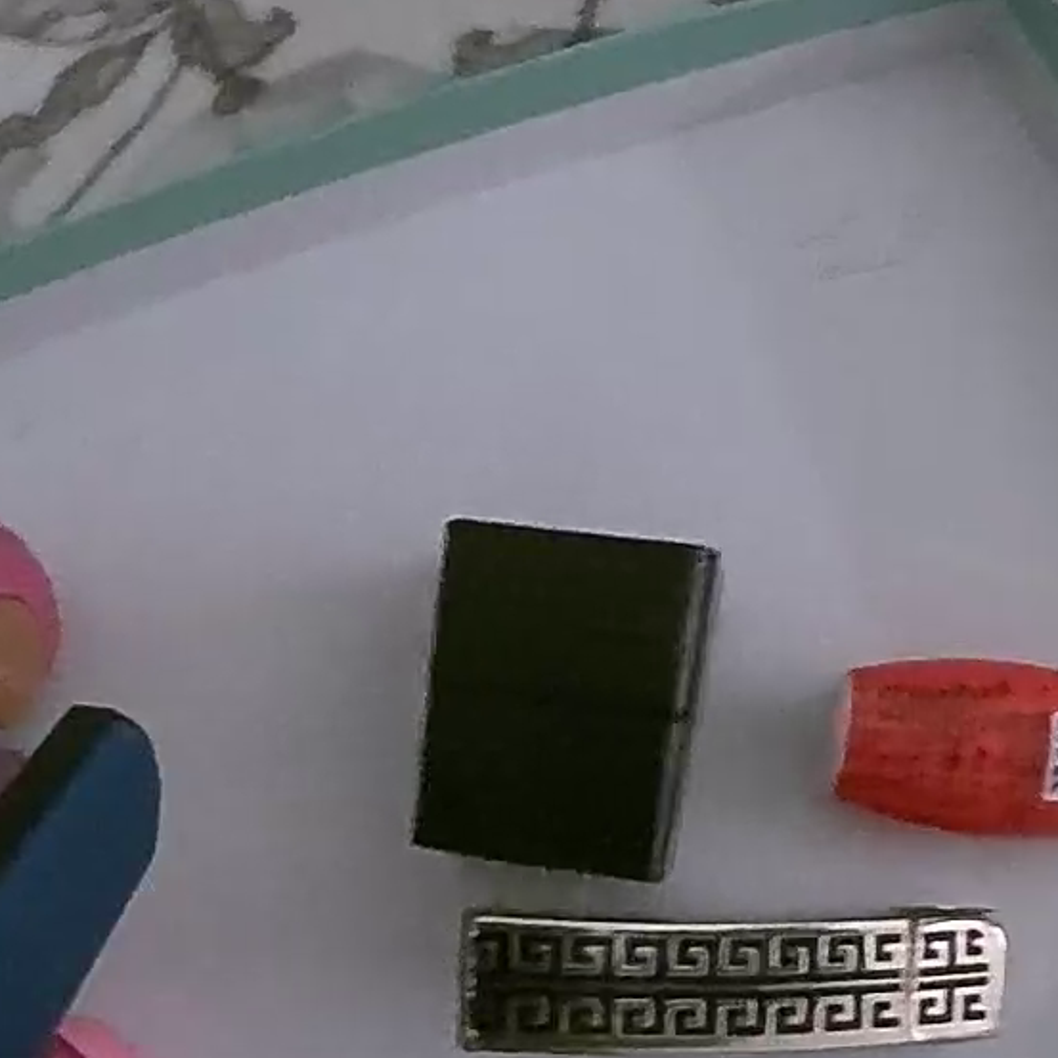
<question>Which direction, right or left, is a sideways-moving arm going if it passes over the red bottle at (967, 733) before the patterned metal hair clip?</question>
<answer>left</answer>
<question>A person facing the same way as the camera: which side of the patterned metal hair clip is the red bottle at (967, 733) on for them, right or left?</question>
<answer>right</answer>
